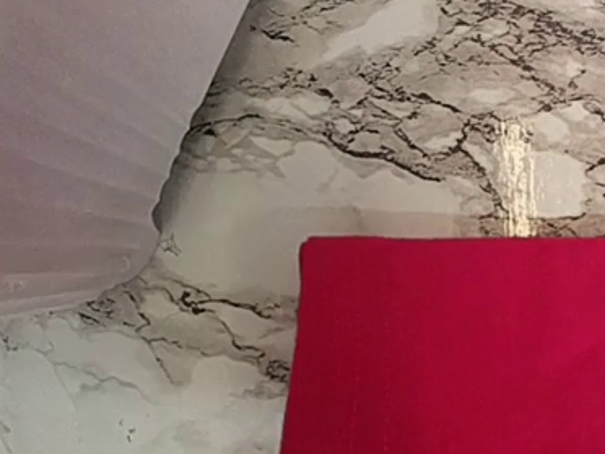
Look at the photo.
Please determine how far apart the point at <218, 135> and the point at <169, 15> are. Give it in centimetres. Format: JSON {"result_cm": 6.0}
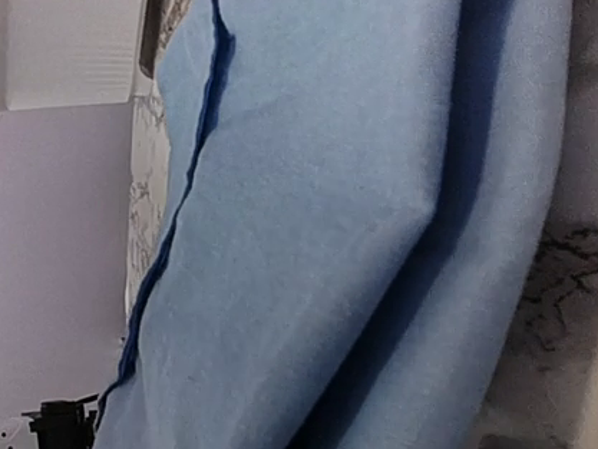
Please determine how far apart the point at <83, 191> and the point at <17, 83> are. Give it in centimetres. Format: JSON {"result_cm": 30.7}
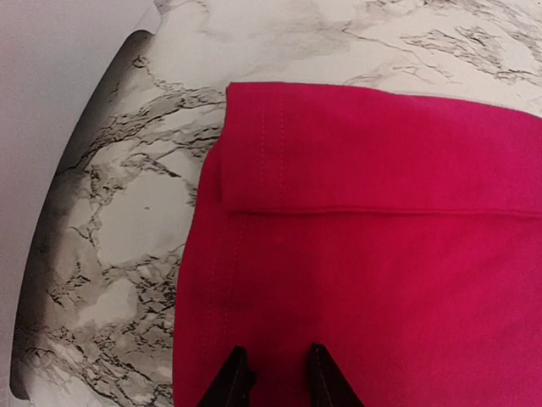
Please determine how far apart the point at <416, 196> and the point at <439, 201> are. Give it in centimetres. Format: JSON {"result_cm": 1.1}
